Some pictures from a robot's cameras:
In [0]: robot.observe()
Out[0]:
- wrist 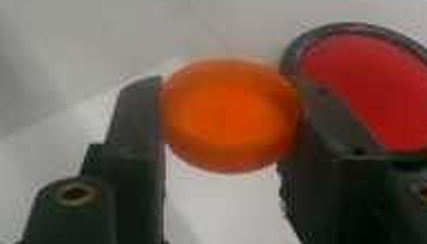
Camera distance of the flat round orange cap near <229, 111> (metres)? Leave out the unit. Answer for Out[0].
0.083
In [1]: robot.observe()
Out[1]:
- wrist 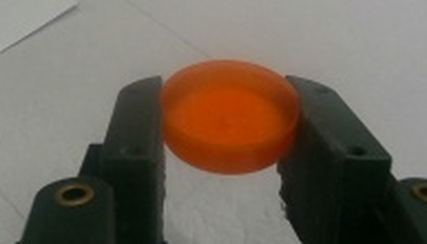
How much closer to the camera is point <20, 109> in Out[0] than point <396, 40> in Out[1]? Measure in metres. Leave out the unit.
0.048
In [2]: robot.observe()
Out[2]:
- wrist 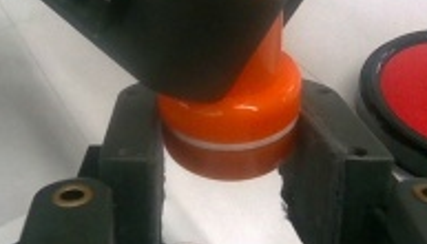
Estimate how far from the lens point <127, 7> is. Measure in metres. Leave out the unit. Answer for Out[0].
0.203
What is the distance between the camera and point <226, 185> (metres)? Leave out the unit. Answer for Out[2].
0.165
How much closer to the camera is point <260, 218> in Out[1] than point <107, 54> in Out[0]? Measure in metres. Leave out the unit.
0.036
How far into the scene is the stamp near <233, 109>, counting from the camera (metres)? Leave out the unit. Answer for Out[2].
0.077
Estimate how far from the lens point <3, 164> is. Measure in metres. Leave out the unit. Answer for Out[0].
0.151
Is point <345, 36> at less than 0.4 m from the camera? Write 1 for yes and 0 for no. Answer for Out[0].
1
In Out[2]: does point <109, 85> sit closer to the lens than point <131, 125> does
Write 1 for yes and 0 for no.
0
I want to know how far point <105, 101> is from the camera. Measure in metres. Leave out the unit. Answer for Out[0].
0.172
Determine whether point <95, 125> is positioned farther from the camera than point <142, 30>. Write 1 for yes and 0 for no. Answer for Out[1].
0
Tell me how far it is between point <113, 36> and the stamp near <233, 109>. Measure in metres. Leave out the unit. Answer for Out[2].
0.023
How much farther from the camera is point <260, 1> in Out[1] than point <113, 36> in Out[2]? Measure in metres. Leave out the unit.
0.139
